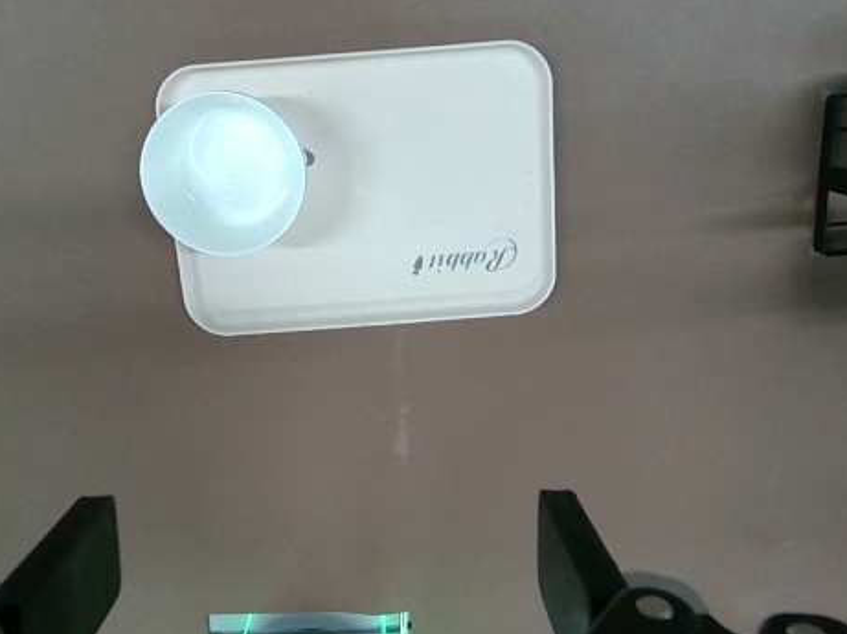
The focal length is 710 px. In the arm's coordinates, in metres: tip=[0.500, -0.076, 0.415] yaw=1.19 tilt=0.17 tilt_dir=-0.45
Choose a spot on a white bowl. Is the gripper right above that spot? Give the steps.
White bowl: at (221, 166)
Where the gripper would land: (369, 179)
Error right in the image ≈ -0.114 m
Error up in the image ≈ 0.016 m
Image right, in the arm's axes = (cos(yaw), sin(yaw)) = (cos(1.19), sin(1.19)) = (0.372, 0.928)
Image up, in the arm's axes = (-sin(yaw), cos(yaw)) = (-0.928, 0.372)
Move = error right × image right + error up × image up = -0.114 × (0.372, 0.928) + 0.016 × (-0.928, 0.372) = (-0.057, -0.100) m
Target = tip + move = (0.500, -0.076) + (-0.057, -0.100) = (0.443, -0.176) m
Distance to move = √((-0.057)² + (-0.100)²) = 0.115 m
Lined up (within 0.02 m)? 0.115 ≥ 0.02, so no
